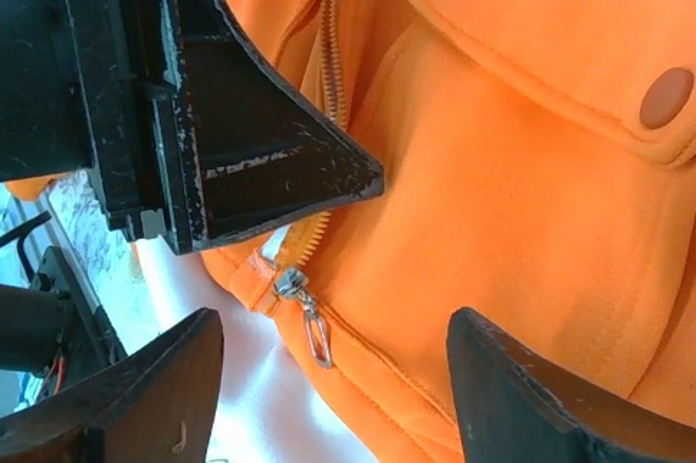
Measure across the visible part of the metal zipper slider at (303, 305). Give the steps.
Real size ≈ 3.8 cm
Opposite edges: (285, 272), (332, 355)
Apparent size = √((332 − 285)² + (355 − 272)²) = 95 px
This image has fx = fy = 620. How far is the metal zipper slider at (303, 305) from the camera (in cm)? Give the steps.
Distance = focal length × real size ÷ apparent size = 620 × 3.8 ÷ 95 = 24.8 cm
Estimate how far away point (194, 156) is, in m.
0.181
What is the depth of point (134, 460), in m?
0.087
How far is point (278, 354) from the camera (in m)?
0.285
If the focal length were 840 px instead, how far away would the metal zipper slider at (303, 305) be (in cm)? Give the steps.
Distance = focal length × real size ÷ apparent size = 840 × 3.8 ÷ 95 = 33.6 cm
